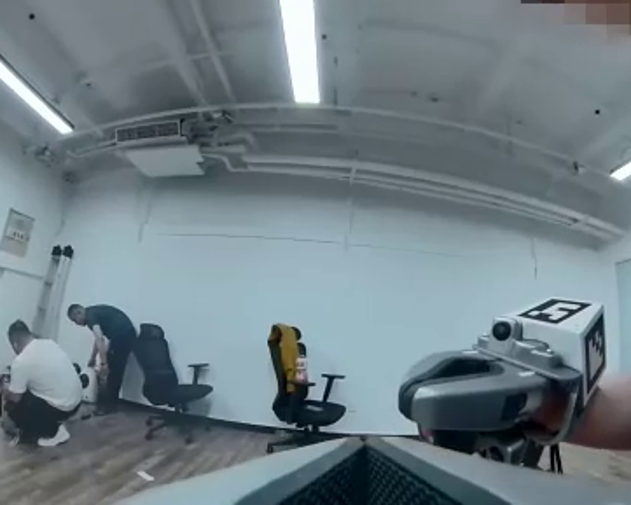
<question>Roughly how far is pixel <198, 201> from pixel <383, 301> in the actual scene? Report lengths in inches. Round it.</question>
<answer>104 inches.</answer>
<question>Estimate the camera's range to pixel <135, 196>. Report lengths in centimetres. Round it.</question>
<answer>357 centimetres.</answer>
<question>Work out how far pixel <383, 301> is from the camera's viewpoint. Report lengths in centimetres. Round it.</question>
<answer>281 centimetres.</answer>
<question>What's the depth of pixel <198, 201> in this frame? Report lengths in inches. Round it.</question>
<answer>135 inches.</answer>
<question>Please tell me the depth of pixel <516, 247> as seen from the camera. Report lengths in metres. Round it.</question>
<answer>2.92 metres.</answer>
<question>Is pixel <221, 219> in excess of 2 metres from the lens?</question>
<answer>Yep.</answer>
